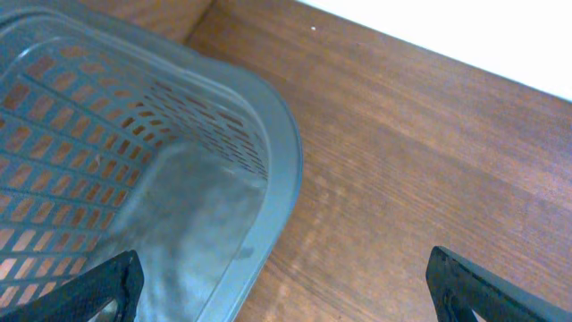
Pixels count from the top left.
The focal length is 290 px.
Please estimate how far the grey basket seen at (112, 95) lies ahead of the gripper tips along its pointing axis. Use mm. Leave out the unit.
275

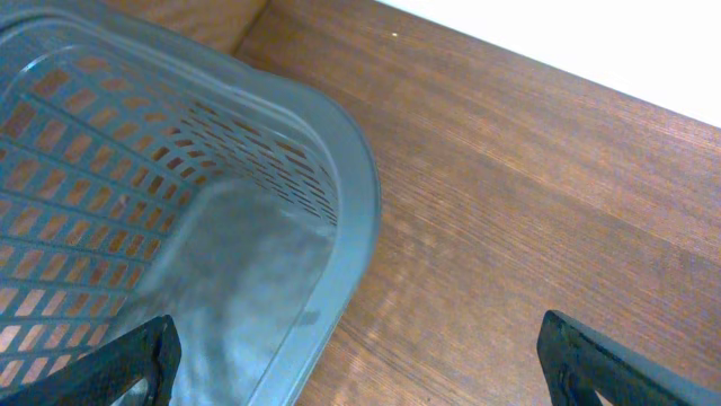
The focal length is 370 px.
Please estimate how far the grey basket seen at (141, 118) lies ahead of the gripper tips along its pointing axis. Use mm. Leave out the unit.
275

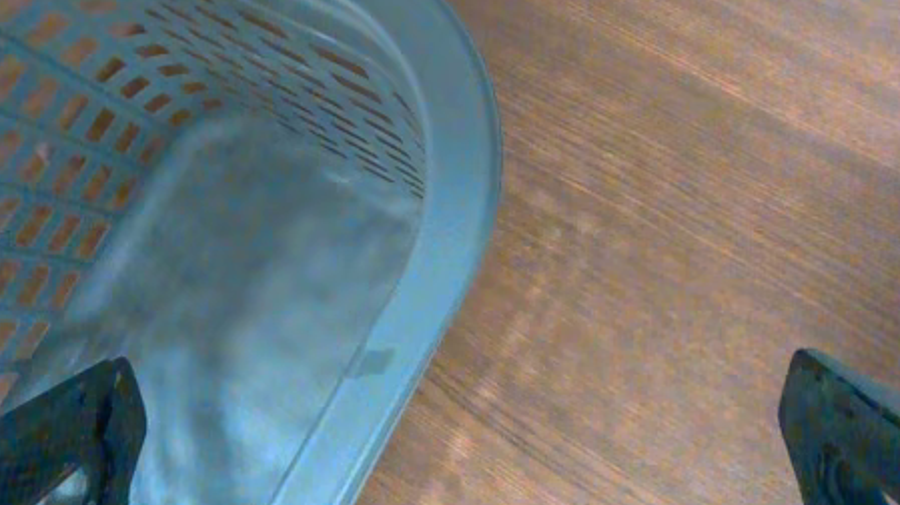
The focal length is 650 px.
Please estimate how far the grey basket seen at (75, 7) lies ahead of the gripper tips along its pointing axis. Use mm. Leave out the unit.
275

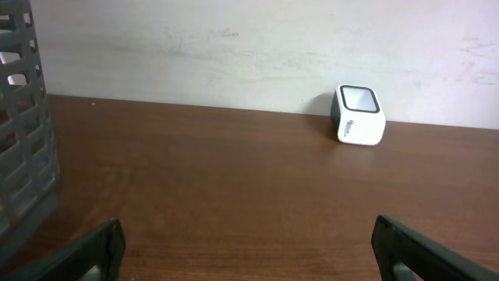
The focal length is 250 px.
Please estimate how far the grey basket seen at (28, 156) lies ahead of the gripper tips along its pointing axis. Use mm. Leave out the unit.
143

